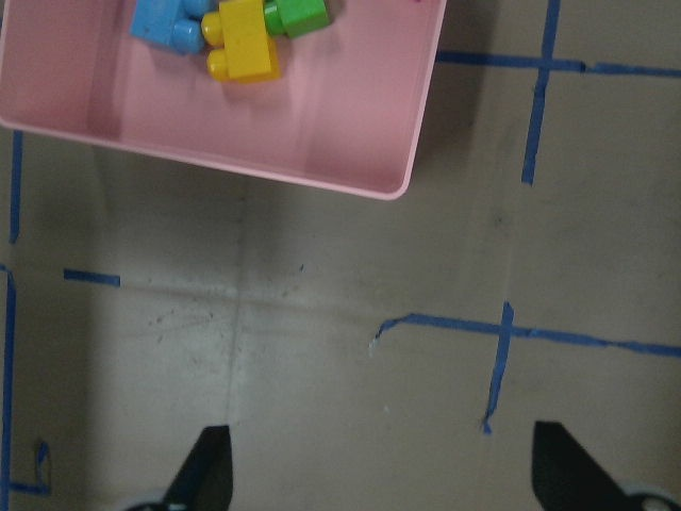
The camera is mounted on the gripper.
Prompt: Would you say the end effector should go up or down, in its camera view, to point directly at the yellow block near [247, 59]?
Response: up

Prompt: In the image, to point at the box near [336, 125], up or down for the end effector?
Response: up

Prompt: Operator check: the box near [336, 125] left or right of TCP?
Response: left

Prompt: Would you say the yellow block near [247, 59] is left or right of the gripper?
Response: left

Prompt: Quick one: depth of the yellow block near [247, 59]? Round it. Don't use digits.
Response: forty-one centimetres

